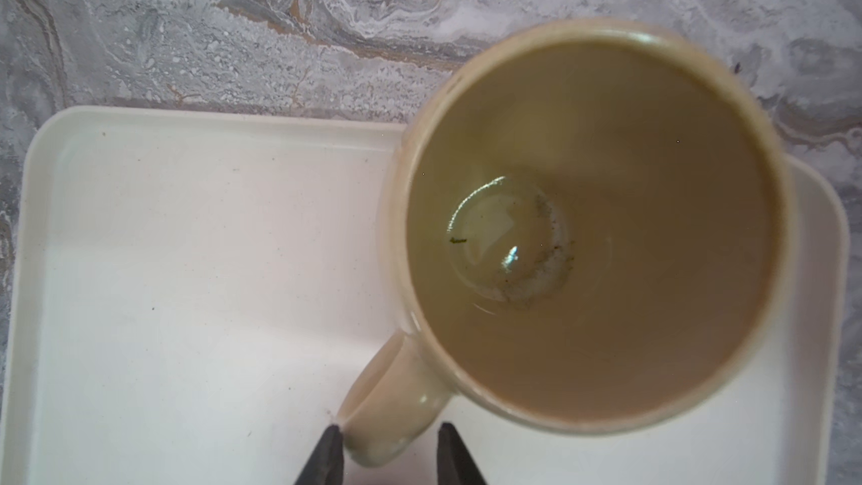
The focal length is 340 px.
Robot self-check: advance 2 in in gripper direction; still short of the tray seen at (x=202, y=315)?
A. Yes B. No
A

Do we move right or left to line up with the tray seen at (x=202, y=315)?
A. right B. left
B

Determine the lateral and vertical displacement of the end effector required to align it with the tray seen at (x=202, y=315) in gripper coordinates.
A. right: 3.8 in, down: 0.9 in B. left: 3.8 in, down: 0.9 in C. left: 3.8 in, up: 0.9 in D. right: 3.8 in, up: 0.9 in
B

